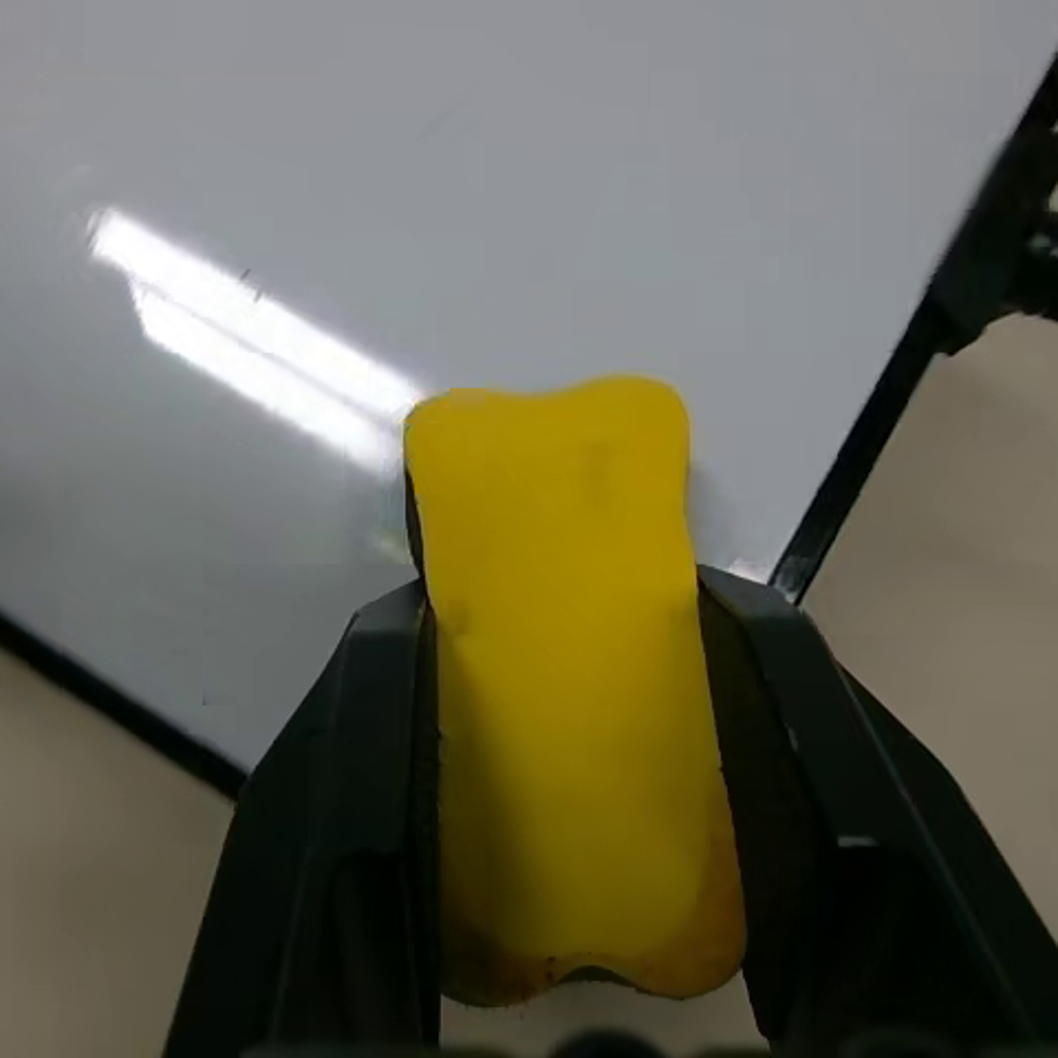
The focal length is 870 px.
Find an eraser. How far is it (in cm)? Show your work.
Position in the image: (563, 660)
Edge pixels: (551, 393), (597, 971)
Size in the image = √((597 − 551)² + (971 − 393)²) = 580 px
Real size ≈ 6.1 cm
Depth = focal length × real size ÷ size in the image = 870 × 6.1 ÷ 580 = 9.2 cm
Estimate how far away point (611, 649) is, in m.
0.090
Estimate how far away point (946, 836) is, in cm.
6.3
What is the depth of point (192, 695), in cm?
10.6
